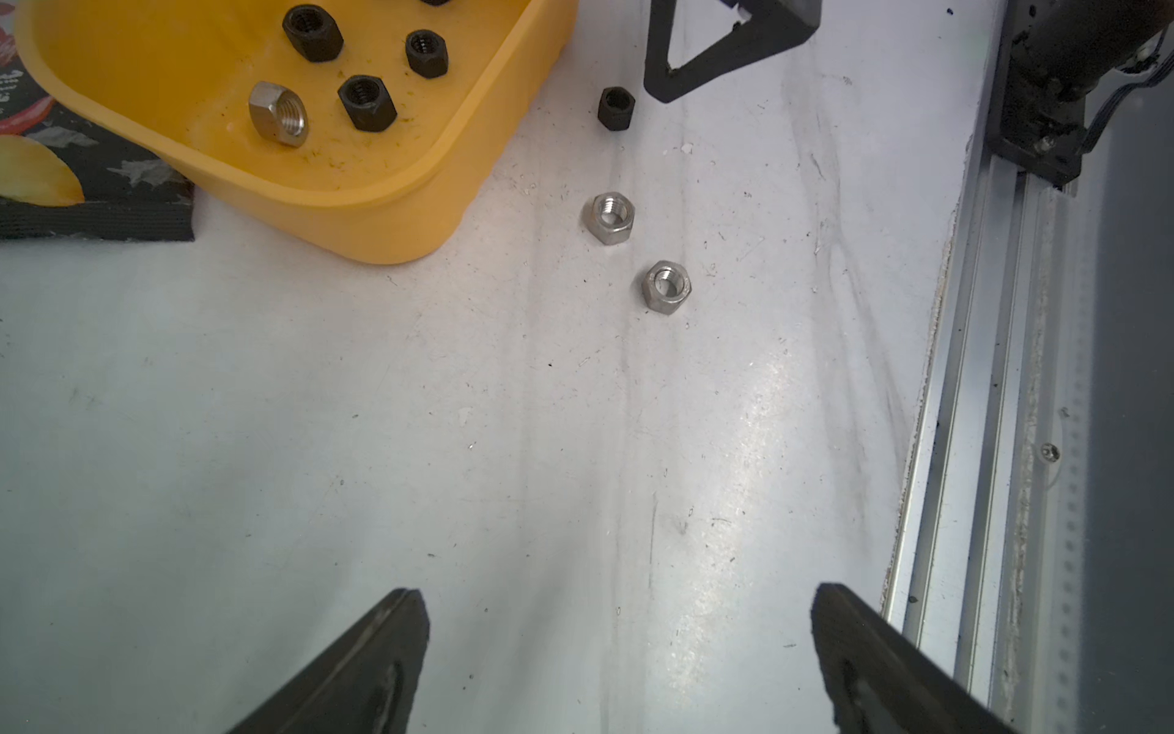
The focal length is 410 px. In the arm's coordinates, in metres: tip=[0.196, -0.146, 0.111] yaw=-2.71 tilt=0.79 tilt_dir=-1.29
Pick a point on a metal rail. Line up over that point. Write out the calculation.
Metal rail: pixel (992, 444)
Where the gripper would land: (570, 555)
Offset right in the image ≈ 0.248 m
Offset up in the image ≈ 0.052 m
Image right, in the arm's axes = (cos(yaw), sin(yaw)) = (cos(-2.71), sin(-2.71)) = (-0.908, -0.418)
Image up, in the arm's axes = (-sin(yaw), cos(yaw)) = (0.418, -0.908)
Move = offset right × image right + offset up × image up = 0.248 × (-0.908, -0.418) + 0.052 × (0.418, -0.908) = (-0.203, -0.151) m
New position = tip + move = (0.196, -0.146) + (-0.203, -0.151) = (-0.007, -0.297) m
Distance to move = √((-0.203)² + (-0.151)²) = 0.253 m
Lined up before moving (within 0.02 m)? 0.253 ≥ 0.02, so no
